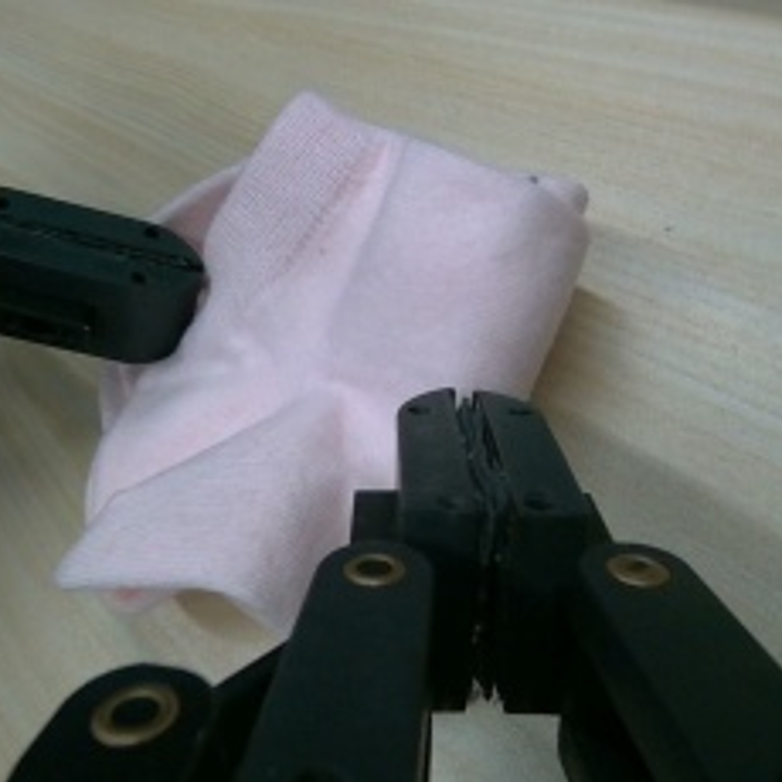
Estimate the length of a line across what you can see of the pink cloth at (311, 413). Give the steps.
Physical size: about 6.9 cm
Edges: (247, 607), (404, 136)
Size in the image = sqrt((404 - 247)^2 + (607 - 136)^2) = 496 px
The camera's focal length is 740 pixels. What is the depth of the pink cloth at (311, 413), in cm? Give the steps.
Depth = focal length * physical size / size in the image = 740 * 6.9 / 496 = 10.3 cm
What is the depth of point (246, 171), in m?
0.14
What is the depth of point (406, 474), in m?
0.08
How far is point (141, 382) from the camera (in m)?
0.15
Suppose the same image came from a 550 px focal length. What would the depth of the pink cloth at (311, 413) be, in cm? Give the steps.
Depth = focal length * physical size / size in the image = 550 * 6.9 / 496 = 7.7 cm
